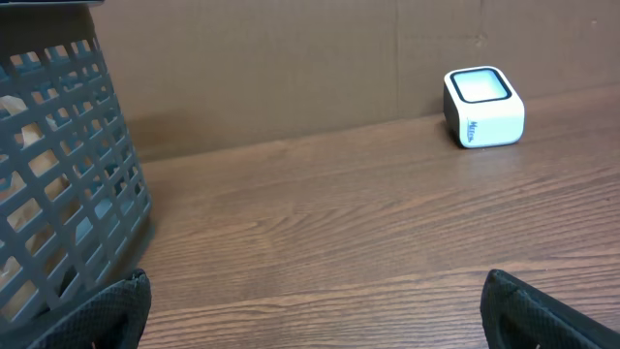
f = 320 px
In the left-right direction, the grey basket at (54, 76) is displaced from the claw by 22 centimetres to the left.
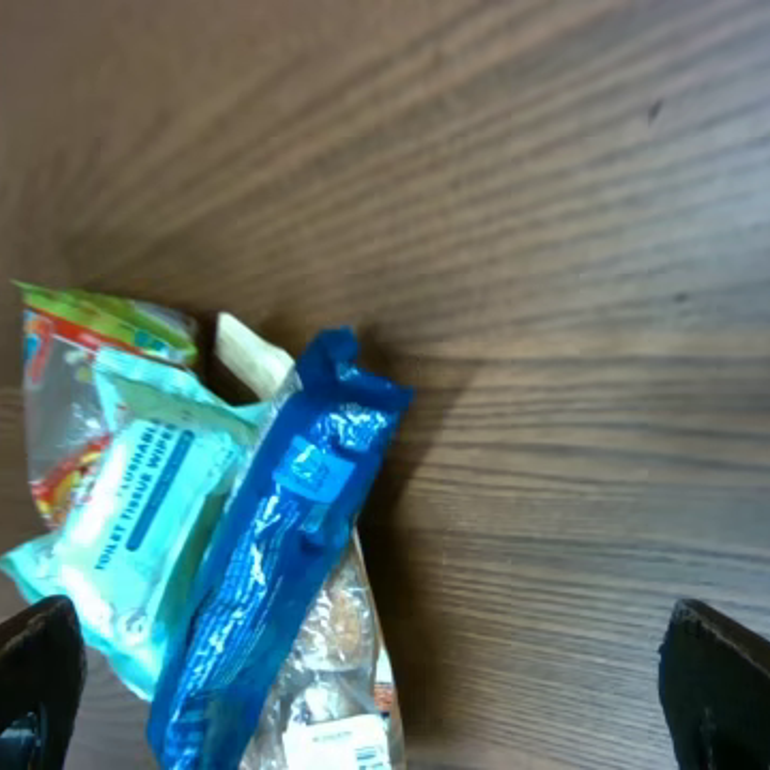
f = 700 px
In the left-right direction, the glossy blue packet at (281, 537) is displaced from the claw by 3 centimetres to the left.
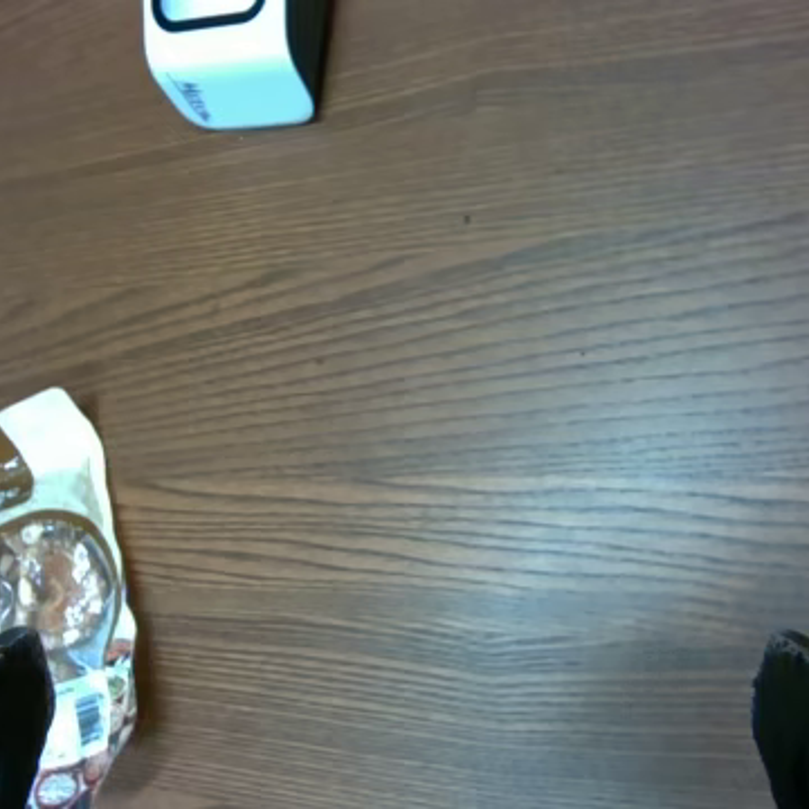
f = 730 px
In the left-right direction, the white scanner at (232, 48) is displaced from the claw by 9 centimetres to the left.
